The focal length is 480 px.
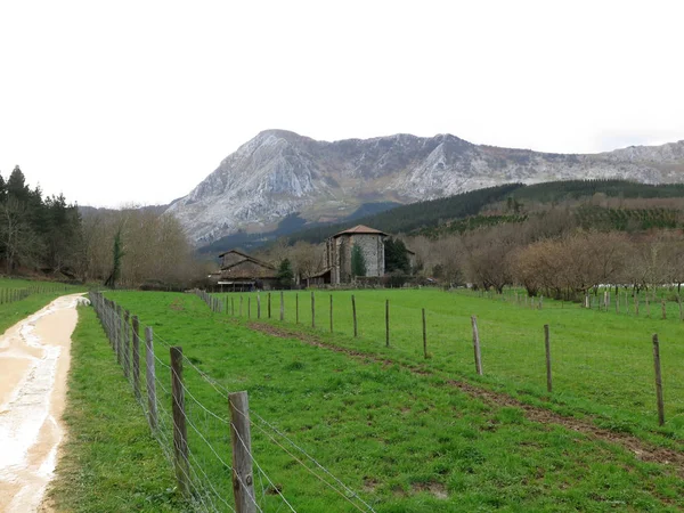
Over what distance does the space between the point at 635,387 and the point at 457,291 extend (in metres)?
60.1

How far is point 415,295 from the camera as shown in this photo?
201ft

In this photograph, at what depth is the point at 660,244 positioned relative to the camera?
6675 cm

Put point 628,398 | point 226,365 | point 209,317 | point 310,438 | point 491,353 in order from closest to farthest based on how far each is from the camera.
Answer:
1. point 310,438
2. point 628,398
3. point 226,365
4. point 491,353
5. point 209,317

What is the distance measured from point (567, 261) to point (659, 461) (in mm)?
52758

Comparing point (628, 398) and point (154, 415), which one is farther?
point (628, 398)

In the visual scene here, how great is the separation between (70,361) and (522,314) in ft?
99.4

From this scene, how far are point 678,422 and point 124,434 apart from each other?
392 inches

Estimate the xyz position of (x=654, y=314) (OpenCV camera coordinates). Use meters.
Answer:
(22.89, 4.21, 35.34)

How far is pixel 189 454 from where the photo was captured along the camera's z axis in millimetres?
6508

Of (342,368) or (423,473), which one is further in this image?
(342,368)

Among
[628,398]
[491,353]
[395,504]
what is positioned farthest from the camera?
[491,353]

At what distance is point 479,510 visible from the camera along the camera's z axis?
550 centimetres

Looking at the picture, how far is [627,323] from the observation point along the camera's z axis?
29.0 meters

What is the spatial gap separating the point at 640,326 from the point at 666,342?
7.40 metres

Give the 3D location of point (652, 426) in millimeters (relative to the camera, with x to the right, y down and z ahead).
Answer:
(5531, 3035, 8602)

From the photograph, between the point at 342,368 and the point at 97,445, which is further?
the point at 342,368

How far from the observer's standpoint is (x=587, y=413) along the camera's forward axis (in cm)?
932

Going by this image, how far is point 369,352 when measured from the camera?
15.7m

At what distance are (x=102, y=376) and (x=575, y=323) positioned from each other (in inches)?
1031

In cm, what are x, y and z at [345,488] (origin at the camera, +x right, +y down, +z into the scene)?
(5, 265, 552)

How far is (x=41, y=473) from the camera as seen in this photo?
20.8 ft

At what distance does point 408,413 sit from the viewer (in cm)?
908
